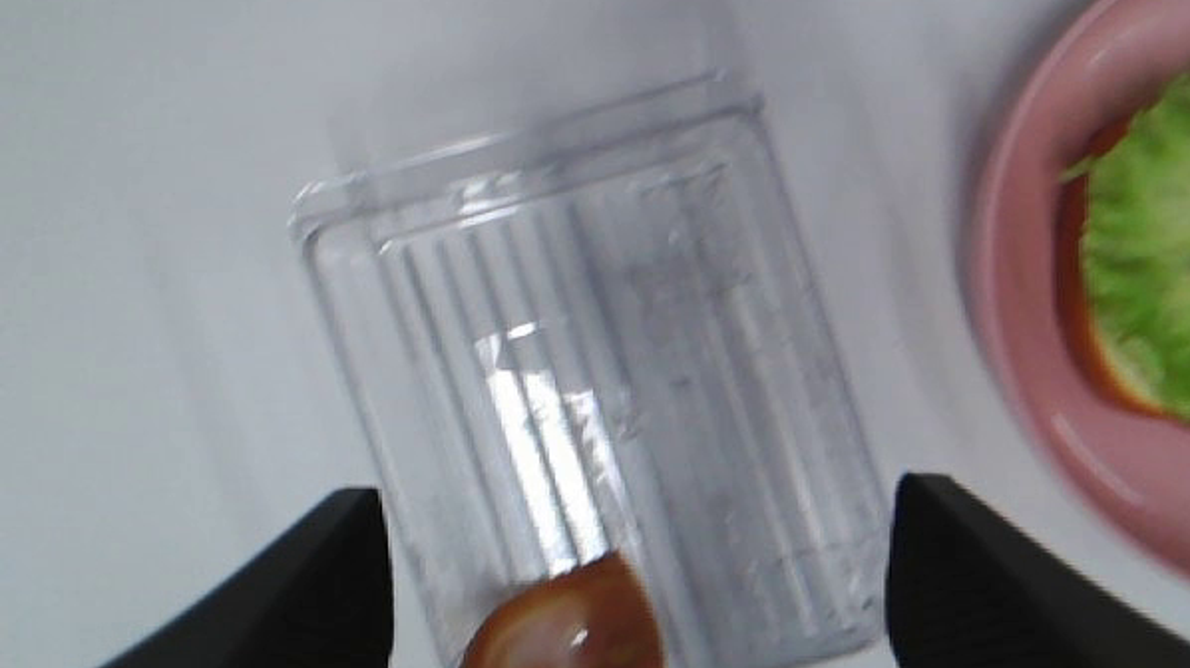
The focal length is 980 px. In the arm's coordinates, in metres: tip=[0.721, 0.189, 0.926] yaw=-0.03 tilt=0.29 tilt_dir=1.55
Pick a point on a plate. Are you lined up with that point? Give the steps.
Plate: pixel (1187, 490)
Where the gripper would land: (621, 348)
Error right in the picture ≈ 0.178 m
Error up in the picture ≈ -0.040 m
Picture right, in the arm's axes = (cos(yaw), sin(yaw)) = (cos(-0.03), sin(-0.03)) = (1.000, -0.030)
Picture up, in the arm's axes = (-sin(yaw), cos(yaw)) = (0.030, 1.000)
Move = error right × picture right + error up × picture up = 0.178 × (1.000, -0.030) + (-0.040) × (0.030, 1.000) = (0.177, -0.045) m
Goal = tip + move = (0.721, 0.189) + (0.177, -0.045) = (0.898, 0.144) m
Length of the move = √(0.177² + (-0.045)²) = 0.183 m
Lined up (within 0.02 m)? 0.183 ≥ 0.02, so no
